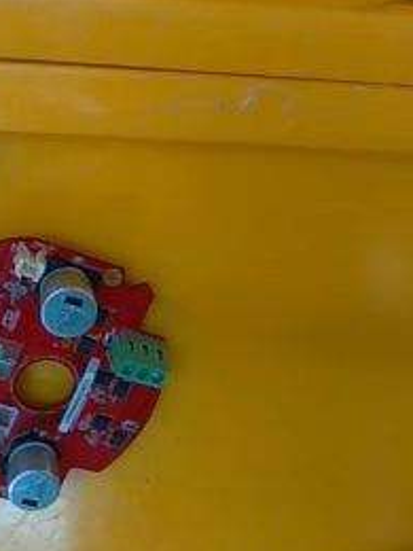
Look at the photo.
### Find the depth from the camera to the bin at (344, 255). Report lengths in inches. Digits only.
10.5

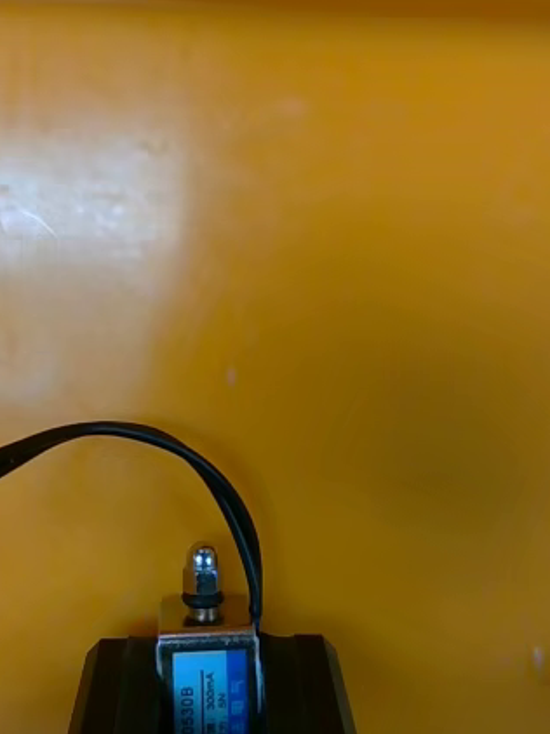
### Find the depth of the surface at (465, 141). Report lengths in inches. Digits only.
4.2

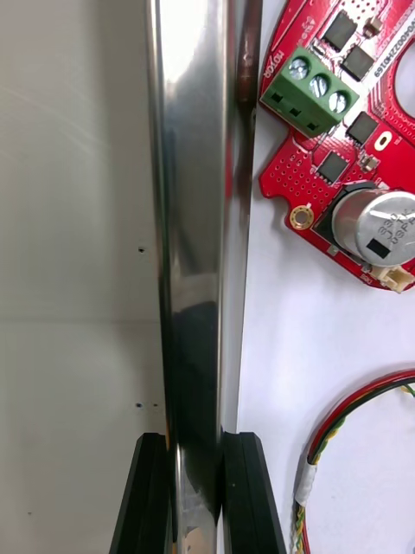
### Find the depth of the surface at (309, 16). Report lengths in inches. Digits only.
3.1

